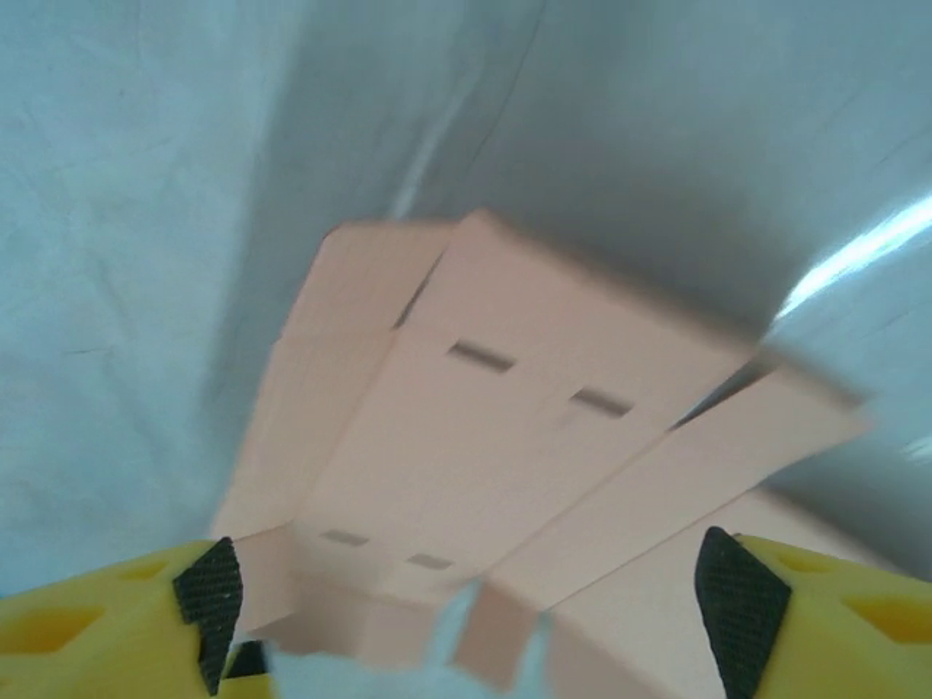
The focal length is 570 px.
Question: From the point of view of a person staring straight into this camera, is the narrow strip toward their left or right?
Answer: Left

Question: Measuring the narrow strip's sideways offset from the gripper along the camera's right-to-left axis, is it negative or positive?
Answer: Negative

